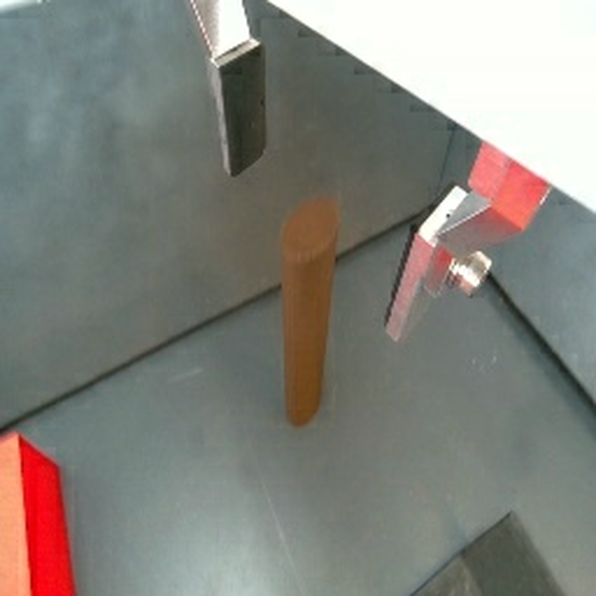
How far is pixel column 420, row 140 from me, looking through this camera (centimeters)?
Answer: 36.6 cm.
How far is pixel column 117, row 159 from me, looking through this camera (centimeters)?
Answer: 28.0 cm.
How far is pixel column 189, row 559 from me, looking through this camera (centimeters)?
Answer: 24.3 cm.
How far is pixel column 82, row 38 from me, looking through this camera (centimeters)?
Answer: 26.4 cm.
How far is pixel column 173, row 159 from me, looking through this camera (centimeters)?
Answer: 29.4 cm.
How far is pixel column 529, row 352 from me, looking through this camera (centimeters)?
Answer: 31.1 cm.
